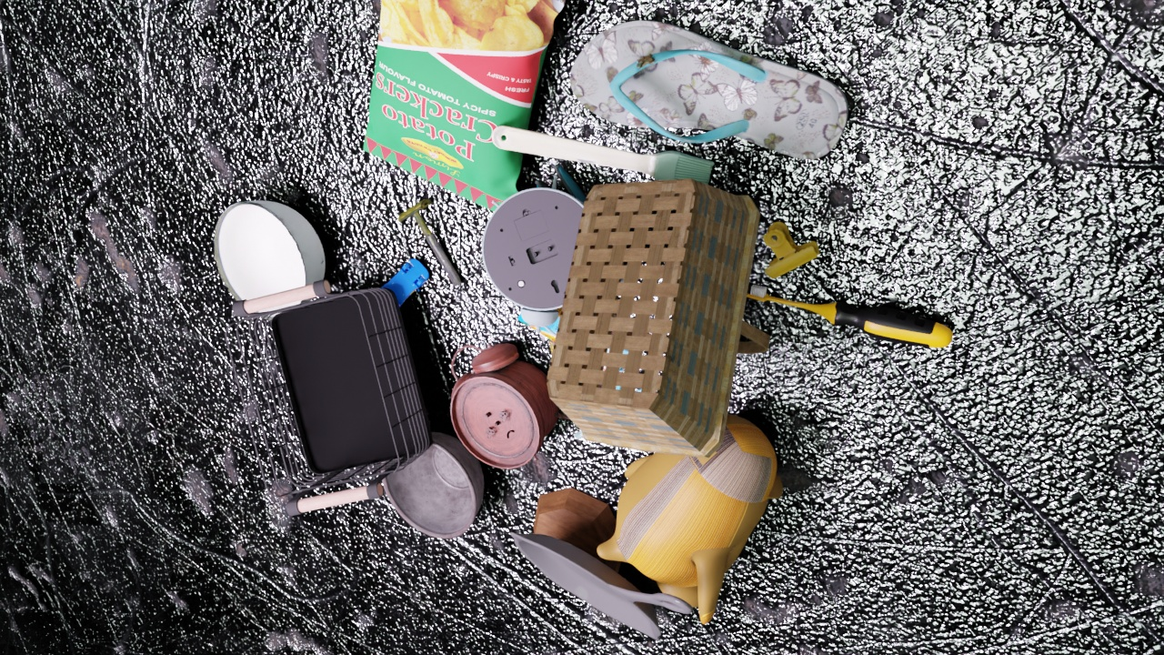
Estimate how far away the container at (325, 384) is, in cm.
95.5
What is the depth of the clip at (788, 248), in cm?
79.6
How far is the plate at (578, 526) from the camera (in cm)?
103.8
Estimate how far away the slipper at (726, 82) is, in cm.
76.0
